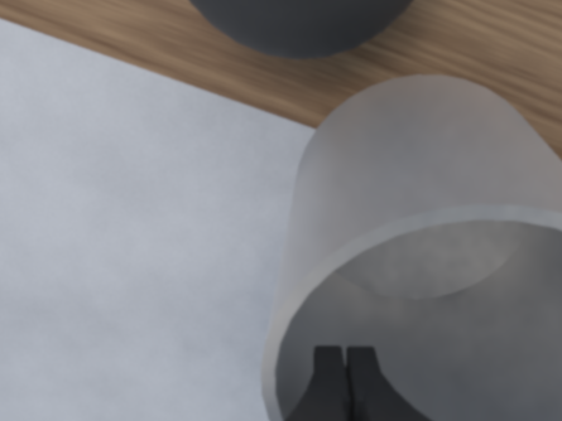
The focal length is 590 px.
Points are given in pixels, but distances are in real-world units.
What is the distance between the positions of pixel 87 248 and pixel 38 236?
0.019m

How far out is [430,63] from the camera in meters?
0.184

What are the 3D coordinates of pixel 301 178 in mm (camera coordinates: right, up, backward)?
(6, 9, -173)

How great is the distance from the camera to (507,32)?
17.7cm

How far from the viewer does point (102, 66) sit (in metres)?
0.195

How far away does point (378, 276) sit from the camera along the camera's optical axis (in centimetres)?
21.4

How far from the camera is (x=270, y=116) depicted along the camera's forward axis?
197mm

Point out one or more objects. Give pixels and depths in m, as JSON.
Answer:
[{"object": "mug", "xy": [480, 293], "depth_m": 0.205}]

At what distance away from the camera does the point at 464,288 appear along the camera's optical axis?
213 millimetres

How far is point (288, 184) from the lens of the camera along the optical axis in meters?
0.207

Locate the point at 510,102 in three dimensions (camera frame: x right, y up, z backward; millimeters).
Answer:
(73, 34, -186)

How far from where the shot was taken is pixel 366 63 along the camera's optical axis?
18.5 cm
